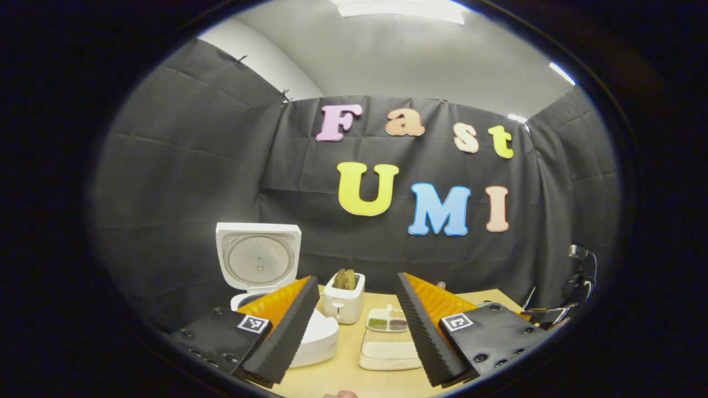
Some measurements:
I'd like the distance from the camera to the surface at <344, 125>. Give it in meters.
1.022 meters
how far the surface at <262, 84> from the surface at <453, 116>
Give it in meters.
1.353 meters
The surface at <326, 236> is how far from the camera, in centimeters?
96.8 centimeters
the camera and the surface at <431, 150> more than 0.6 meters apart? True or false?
true
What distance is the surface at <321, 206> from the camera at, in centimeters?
98.6 centimeters
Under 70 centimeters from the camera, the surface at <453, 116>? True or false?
false
